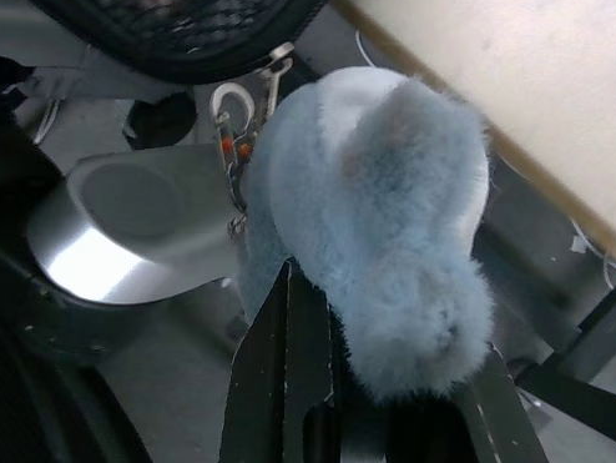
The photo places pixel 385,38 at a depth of 17.0 centimeters.
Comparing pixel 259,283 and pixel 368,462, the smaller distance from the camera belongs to pixel 368,462.
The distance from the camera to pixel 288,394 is 6.1 centimeters.
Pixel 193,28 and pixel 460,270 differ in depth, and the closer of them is pixel 460,270.
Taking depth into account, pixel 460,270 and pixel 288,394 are 2.6 centimeters apart.
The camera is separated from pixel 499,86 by 16.7 centimeters.
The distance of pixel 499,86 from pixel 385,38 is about 4.2 centimeters.
